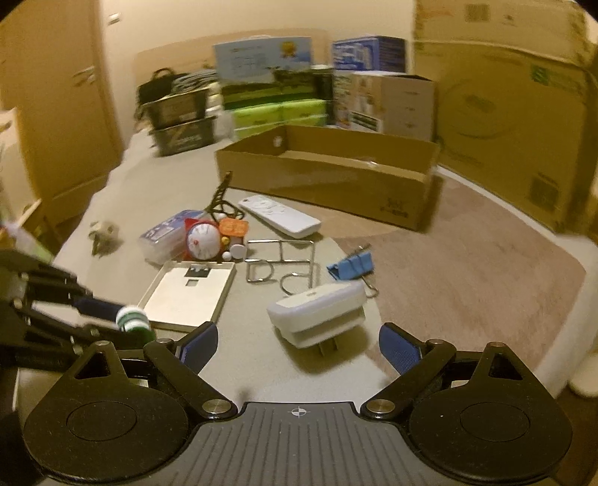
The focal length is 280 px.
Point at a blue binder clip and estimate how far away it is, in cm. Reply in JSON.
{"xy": [351, 266], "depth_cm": 26.7}
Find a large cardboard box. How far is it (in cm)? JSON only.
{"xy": [505, 112], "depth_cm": 32.0}
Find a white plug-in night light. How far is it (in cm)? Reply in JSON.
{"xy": [318, 310], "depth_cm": 17.4}
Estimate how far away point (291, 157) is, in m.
0.566
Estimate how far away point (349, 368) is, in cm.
19.2
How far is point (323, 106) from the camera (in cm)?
70.2
